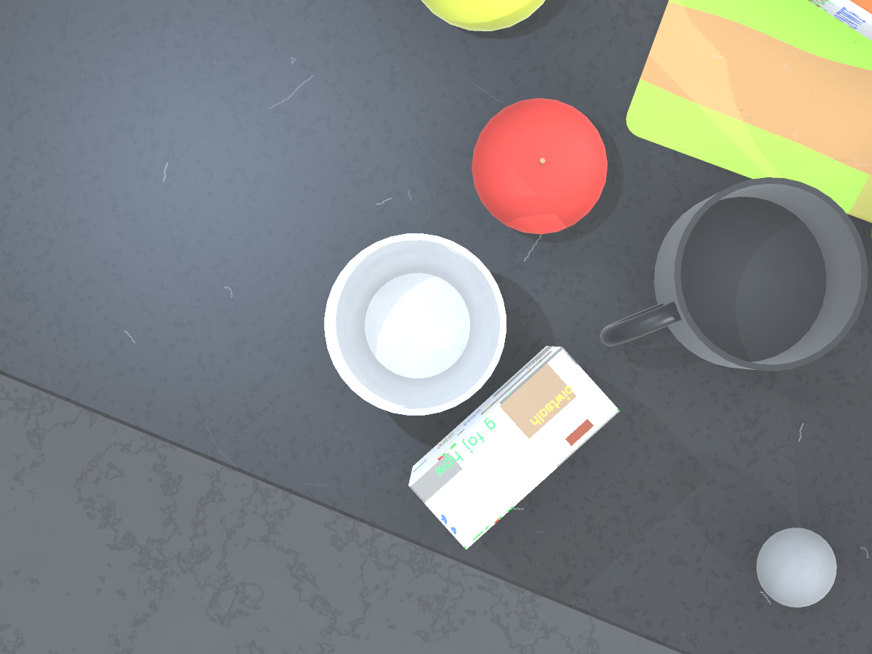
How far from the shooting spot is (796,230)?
131.2 cm

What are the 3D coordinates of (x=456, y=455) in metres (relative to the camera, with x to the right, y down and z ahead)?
(0.009, 0.057, 1.141)

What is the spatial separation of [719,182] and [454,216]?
136 mm

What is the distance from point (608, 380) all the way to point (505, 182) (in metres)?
0.125

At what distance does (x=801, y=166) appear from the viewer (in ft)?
4.314

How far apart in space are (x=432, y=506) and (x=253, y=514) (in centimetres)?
111.8

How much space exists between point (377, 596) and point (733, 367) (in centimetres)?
100.4

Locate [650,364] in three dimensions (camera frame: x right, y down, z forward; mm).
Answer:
(109, 19, 1316)

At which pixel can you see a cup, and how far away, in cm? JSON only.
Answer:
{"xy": [415, 324], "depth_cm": 131.2}

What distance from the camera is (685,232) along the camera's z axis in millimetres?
1202

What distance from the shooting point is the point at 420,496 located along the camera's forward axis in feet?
3.742

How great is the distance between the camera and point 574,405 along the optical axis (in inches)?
44.91

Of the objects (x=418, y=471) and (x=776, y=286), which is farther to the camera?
(x=776, y=286)

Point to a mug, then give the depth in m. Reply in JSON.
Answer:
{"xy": [756, 277], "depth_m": 1.312}

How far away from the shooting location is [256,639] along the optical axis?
2243mm

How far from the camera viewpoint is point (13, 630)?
2244 mm

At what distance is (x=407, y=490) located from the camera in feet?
4.316

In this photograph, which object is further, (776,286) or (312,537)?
(312,537)

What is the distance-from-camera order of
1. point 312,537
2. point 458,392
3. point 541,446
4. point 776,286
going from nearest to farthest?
point 541,446
point 458,392
point 776,286
point 312,537
